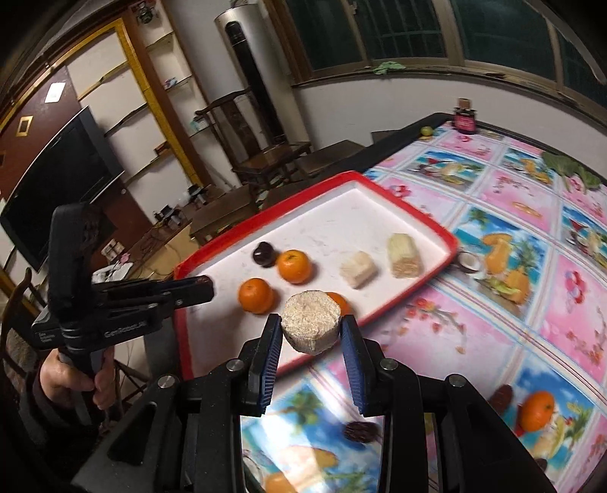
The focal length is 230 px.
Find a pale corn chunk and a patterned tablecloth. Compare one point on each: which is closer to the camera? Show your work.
Pale corn chunk: pixel (310, 325), depth ≈ 11.1 cm
Patterned tablecloth: pixel (493, 296), depth ≈ 17.6 cm
Depths: 11.1 < 17.6
Closer: pale corn chunk
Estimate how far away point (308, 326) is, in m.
0.111
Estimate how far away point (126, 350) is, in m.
1.300
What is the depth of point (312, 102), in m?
1.636
